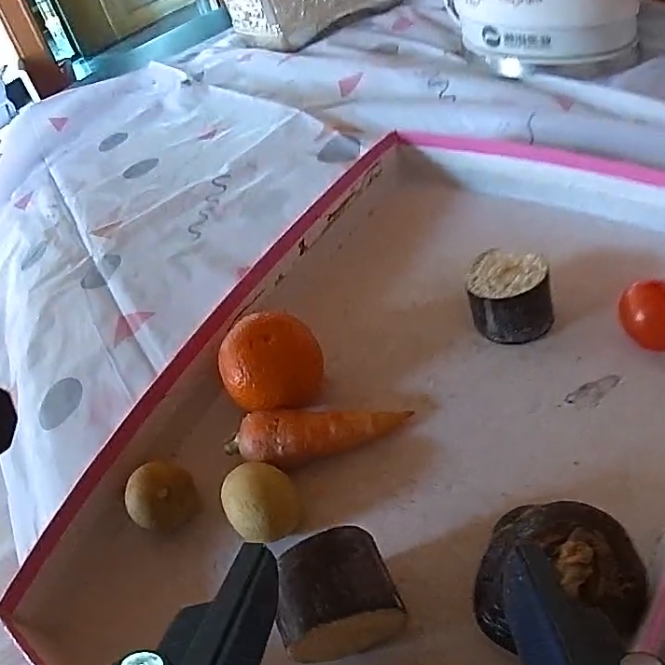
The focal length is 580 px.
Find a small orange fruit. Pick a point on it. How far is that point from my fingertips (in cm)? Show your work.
Where the fingertips would meet: pixel (393, 560), depth: about 12.9 cm
Small orange fruit: pixel (270, 360), depth: about 20.0 cm
Ahead = object depth - fingertip depth = 20.0 - 12.9 = 7.1 cm
Right of the fingertips: about -4.3 cm
Down from the fingertips: about -5.1 cm
Total distance = sqrt(ahead^2 + right^2 + down^2) = sqrt(7.1^2 + (-4.3)^2 + (-5.1)^2) = 9.7 cm
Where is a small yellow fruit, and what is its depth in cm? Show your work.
Pixel: (259, 499)
Opposite edges: (242, 465), (279, 538)
Apparent size = sqrt((279 - 242)^2 + (538 - 465)^2) = 82 px
True size: about 2.7 cm
Distance = focal length * true size / apparent size = 580 * 2.7 / 82 = 19.1 cm
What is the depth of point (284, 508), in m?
0.181
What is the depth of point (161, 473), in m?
0.190
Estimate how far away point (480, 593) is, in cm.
15.6
